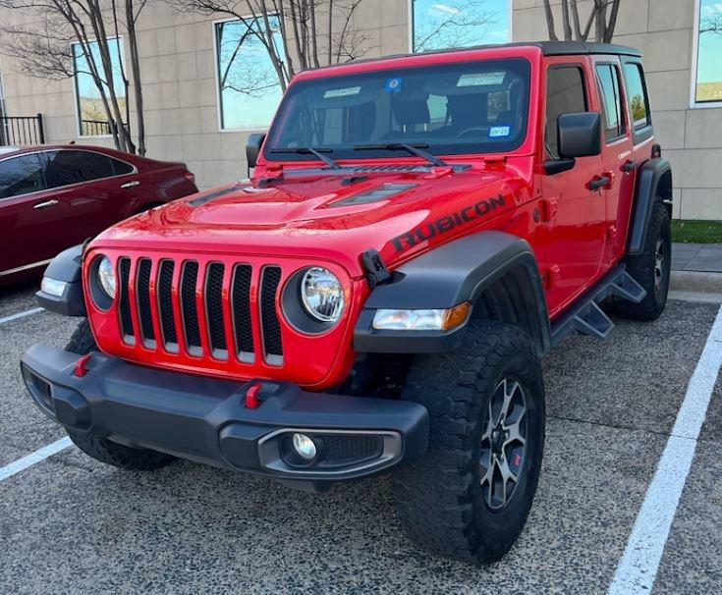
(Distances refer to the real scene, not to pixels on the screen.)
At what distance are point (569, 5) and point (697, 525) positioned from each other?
8.36m

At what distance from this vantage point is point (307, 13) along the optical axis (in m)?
10.6

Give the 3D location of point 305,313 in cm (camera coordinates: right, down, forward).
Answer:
(-19, 5, 253)

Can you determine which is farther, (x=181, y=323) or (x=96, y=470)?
(x=96, y=470)

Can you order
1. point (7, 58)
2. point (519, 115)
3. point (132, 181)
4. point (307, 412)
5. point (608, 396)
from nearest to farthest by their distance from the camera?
1. point (307, 412)
2. point (519, 115)
3. point (608, 396)
4. point (132, 181)
5. point (7, 58)

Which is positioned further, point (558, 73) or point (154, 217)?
point (558, 73)

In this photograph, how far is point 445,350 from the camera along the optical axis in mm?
2365

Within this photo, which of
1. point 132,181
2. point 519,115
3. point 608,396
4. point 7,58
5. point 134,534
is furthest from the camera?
point 7,58

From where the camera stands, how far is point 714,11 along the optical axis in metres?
9.29

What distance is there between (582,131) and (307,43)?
28.0ft

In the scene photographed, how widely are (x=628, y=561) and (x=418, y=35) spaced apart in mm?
9549

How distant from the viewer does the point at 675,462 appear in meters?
3.51

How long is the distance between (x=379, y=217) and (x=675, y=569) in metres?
1.64

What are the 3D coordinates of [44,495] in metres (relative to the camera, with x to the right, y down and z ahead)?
(-1.44, 0.90, 3.47)

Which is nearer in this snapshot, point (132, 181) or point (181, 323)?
point (181, 323)

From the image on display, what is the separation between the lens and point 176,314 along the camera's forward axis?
2.70 metres

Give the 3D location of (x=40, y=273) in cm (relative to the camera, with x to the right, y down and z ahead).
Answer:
(-317, -24, 755)

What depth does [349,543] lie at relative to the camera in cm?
298

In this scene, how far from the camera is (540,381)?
117 inches

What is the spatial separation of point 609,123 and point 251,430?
328 cm

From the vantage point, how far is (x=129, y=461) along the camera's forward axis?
3479 mm

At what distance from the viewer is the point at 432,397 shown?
2.49 meters

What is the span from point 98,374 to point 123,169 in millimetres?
5938
